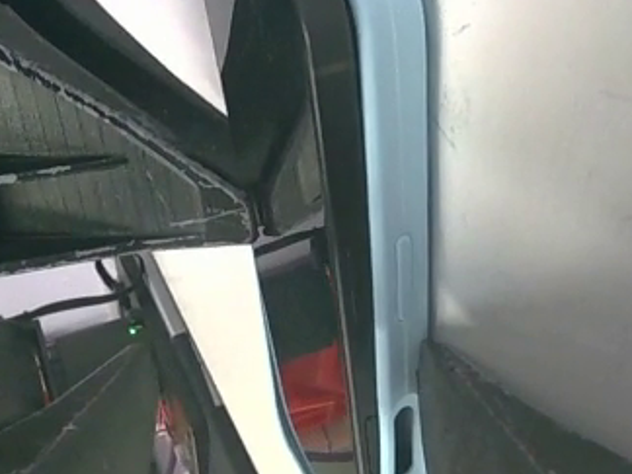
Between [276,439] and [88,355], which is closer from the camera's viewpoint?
[276,439]

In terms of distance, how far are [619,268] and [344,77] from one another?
0.052 meters

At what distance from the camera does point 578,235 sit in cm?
10.7

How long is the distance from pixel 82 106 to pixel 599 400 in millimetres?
127

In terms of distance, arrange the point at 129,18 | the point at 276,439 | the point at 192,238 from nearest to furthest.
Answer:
the point at 192,238 < the point at 276,439 < the point at 129,18

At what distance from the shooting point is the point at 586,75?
99 millimetres

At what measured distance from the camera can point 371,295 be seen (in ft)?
0.462

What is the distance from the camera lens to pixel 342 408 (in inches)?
6.44

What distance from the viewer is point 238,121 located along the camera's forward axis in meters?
0.179

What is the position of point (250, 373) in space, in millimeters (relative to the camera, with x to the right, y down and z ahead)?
(-27, 55, 306)

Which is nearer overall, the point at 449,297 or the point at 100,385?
the point at 100,385

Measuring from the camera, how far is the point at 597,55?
0.315 feet

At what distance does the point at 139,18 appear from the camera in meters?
0.347

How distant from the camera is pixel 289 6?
0.126 meters

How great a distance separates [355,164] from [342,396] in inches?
2.20

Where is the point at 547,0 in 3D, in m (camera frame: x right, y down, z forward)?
(0.030, -0.031, 0.102)

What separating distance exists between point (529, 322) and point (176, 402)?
0.384 metres
